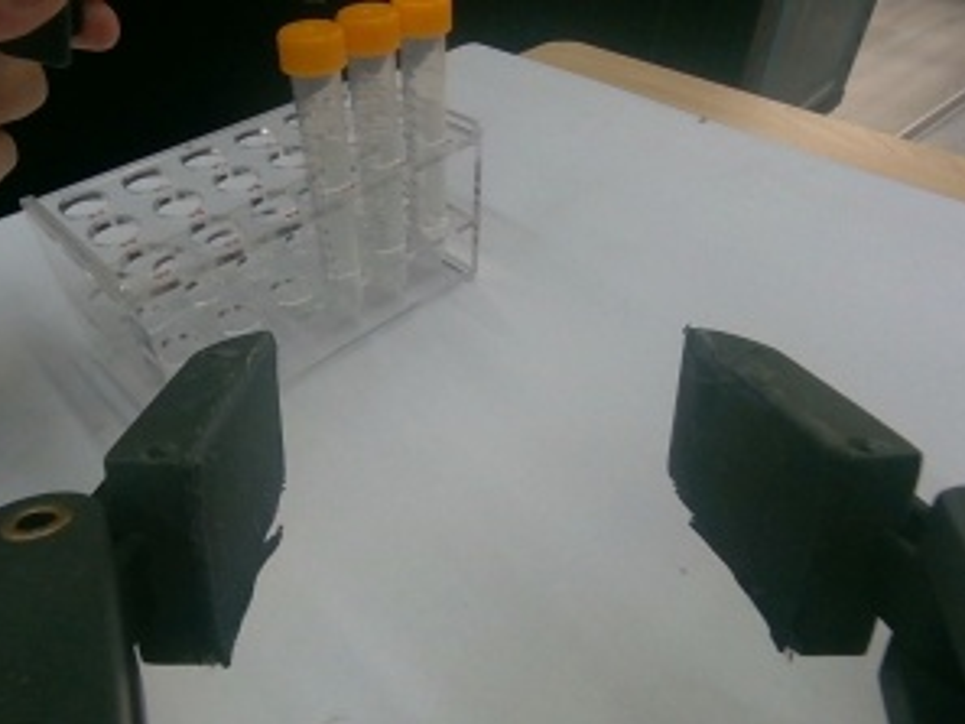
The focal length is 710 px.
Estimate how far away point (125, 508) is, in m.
0.072
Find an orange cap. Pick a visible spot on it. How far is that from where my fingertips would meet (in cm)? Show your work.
Where the fingertips would meet: at (484, 430), depth ≈ 11.2 cm
Orange cap: at (307, 40), depth ≈ 21.6 cm
Forward = object depth − fingertip depth = 21.6 − 11.2 = 10.4 cm
Right of the fingertips ≈ -4.6 cm
Down from the fingertips ≈ -11.4 cm
Distance = √(forward² + right² + down²) = √(10.4² + (-4.6)² + (-11.4)²) = 16.1 cm
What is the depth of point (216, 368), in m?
0.090
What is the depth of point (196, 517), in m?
0.072
